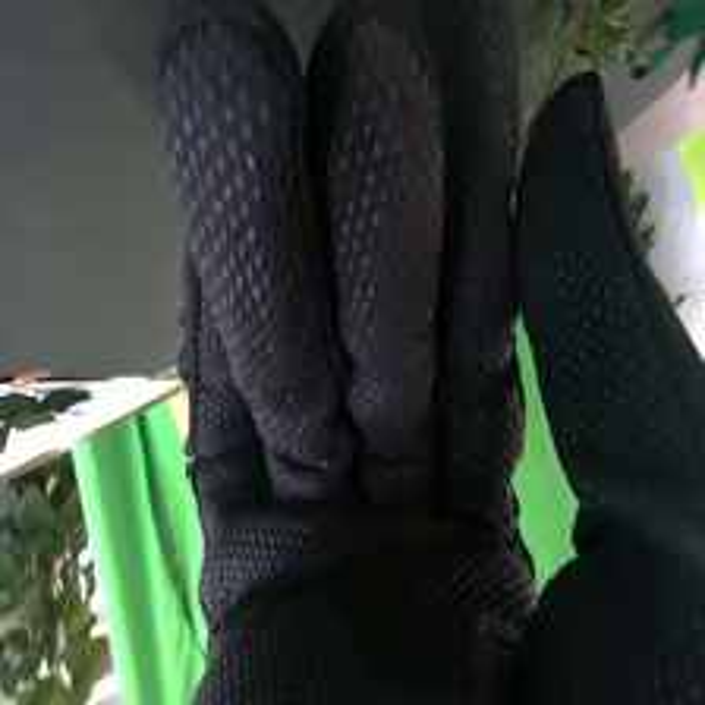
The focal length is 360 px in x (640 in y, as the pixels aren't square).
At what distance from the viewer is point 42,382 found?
20.4cm

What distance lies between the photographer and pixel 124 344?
0.191 metres
